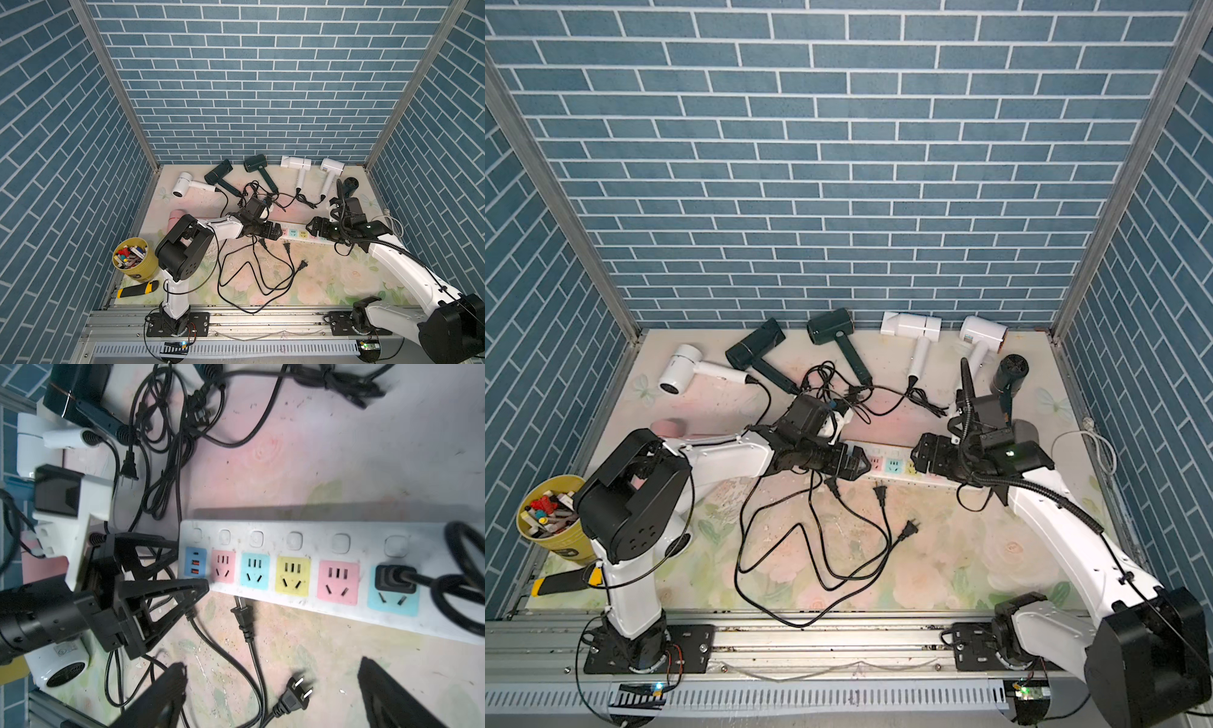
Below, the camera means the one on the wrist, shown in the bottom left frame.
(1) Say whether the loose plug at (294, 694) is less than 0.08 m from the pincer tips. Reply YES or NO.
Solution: NO
